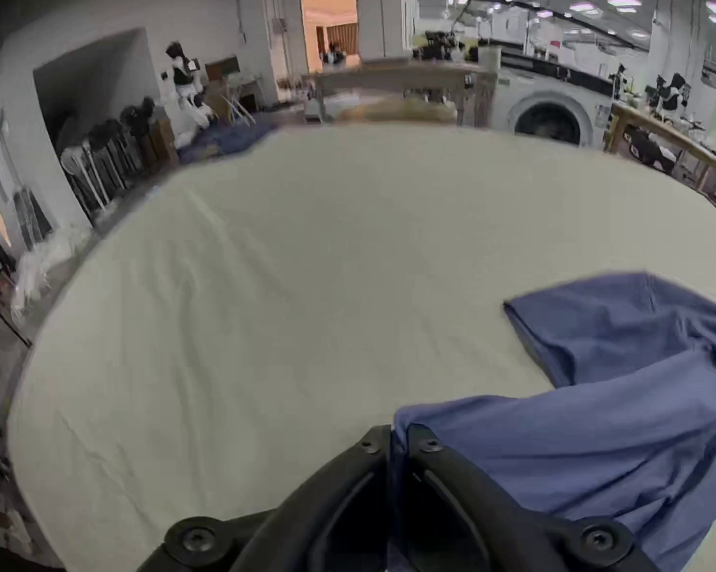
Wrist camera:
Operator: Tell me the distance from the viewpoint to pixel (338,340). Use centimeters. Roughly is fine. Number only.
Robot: 24
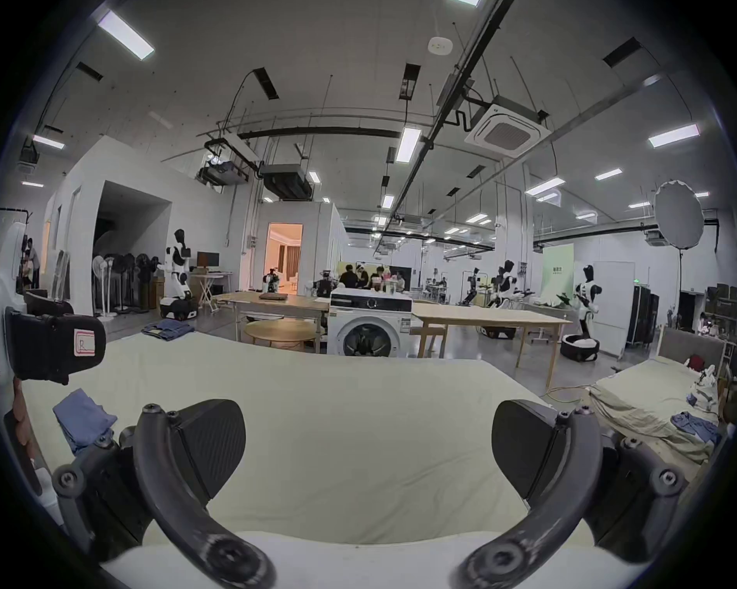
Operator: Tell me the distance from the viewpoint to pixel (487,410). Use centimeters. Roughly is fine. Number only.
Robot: 61
